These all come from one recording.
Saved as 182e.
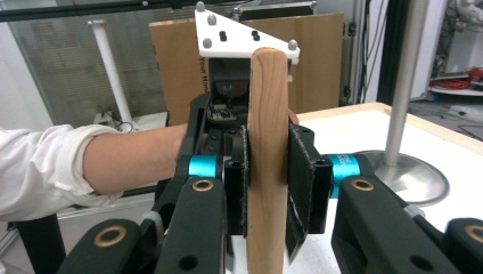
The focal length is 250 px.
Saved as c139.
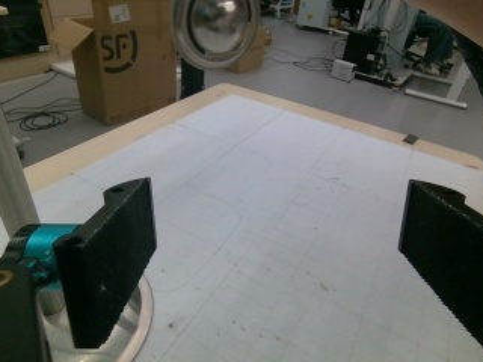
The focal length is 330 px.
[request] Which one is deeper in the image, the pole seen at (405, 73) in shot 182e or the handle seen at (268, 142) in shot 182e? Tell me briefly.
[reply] The pole is the more distant one.
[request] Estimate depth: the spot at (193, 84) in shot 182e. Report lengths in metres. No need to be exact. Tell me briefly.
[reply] Maybe 1.8m.
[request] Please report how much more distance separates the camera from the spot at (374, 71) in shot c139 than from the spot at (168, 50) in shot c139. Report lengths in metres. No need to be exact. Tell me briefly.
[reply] Around 1.1m deeper.
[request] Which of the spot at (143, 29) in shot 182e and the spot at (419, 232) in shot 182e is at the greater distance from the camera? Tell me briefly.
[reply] That would be the spot at (143, 29) in shot 182e.
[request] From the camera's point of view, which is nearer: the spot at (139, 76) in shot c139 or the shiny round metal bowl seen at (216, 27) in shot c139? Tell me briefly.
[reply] The shiny round metal bowl seen at (216, 27) in shot c139, it seems.
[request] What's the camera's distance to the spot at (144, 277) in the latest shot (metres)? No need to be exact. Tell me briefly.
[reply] Around 0.3m.
